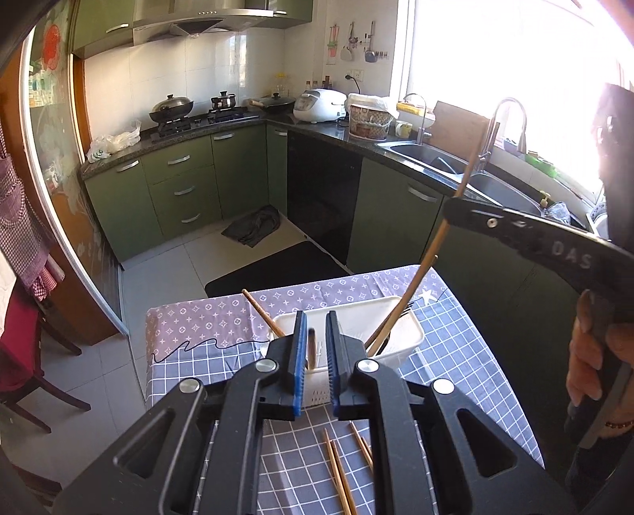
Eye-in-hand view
Does the point at 224,208 lie farther from the camera than the point at 361,312?
Answer: yes
Work out how far the point at 121,151 is from the camera's viewpoint. Answer in a sentence.
Answer: It's about 107.8 cm away.
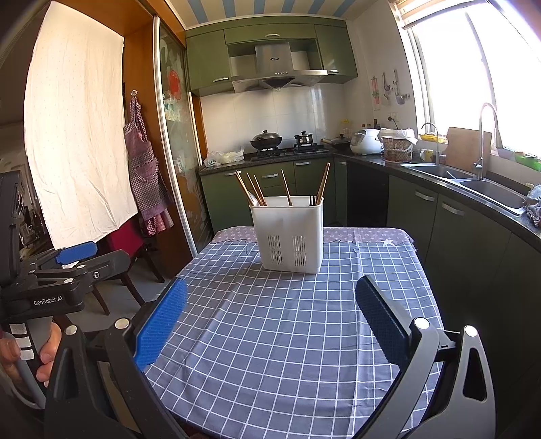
Does the point at 380,195 lie farther from the camera than the point at 139,269?
Answer: no
Work out how far the point at 393,137 is from the camera's viewpoint. Answer in a sentence.
Answer: It's about 104.1 cm away.
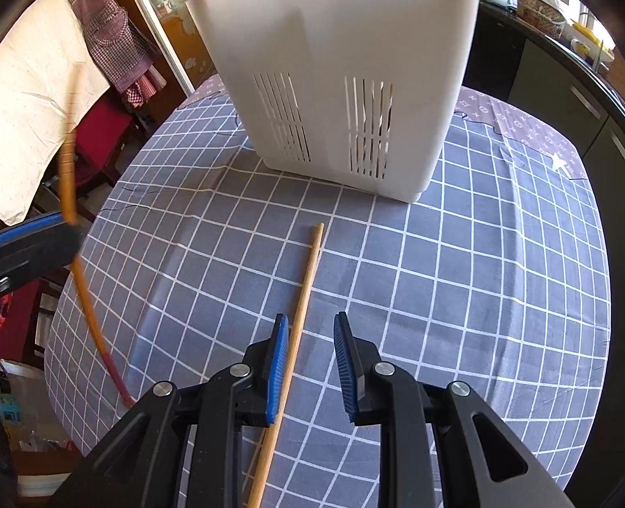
Does the point at 247,202 lie farther from the camera than the point at 218,64?
Answer: yes
Work out how far the point at 372,432 is from the camera's viewpoint. Answer in a sentence.
Answer: It's about 11.9 cm away.
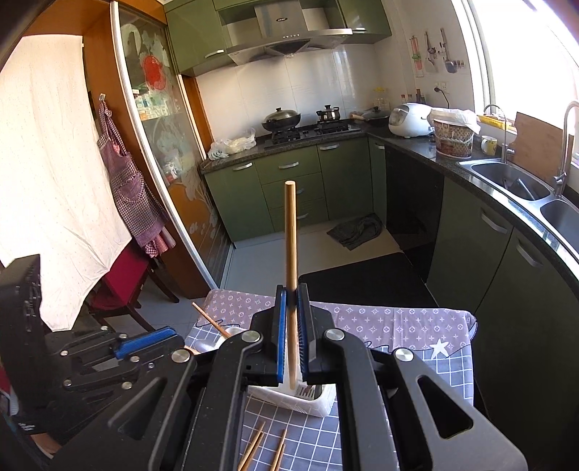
Does the point at 347,83 lie farther from the camera than the point at 169,214?
Answer: yes
Work out how far the point at 443,325 is from the camera's viewpoint. Answer in a sentence.
Answer: It's about 32.7 cm away.
